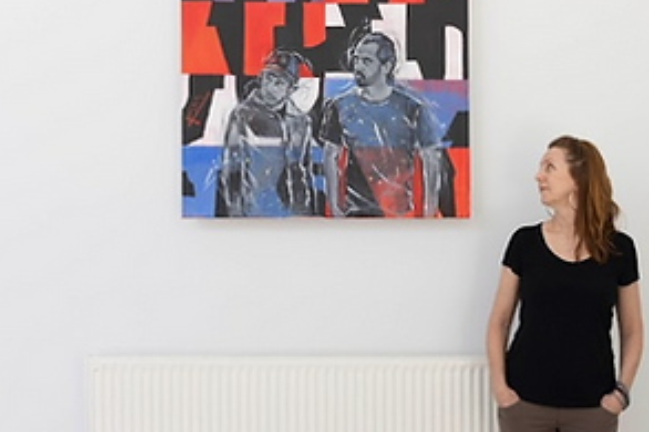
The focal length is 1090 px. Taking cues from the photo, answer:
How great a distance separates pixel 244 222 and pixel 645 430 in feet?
4.80

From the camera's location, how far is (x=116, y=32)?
353 cm

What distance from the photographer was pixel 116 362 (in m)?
3.40

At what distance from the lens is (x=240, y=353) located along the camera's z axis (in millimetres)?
3487

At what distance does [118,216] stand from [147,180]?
0.48 ft

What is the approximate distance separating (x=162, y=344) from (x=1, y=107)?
3.01 feet

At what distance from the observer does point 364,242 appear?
3.48m

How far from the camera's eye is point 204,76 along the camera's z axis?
3.46 m

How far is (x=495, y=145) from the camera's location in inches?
137

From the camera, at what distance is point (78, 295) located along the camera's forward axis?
351 cm

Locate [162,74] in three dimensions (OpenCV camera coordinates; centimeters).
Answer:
(-51, -45, 351)

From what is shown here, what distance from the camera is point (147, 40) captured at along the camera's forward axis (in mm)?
3521

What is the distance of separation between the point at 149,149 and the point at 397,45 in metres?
0.86

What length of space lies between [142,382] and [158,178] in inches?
25.6

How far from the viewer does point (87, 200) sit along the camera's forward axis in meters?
3.52

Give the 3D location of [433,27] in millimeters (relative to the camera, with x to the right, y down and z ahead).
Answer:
(343, -592, 3448)

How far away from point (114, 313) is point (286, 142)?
78 cm

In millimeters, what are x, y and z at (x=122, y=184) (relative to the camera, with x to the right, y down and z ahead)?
(-645, -97, 3513)
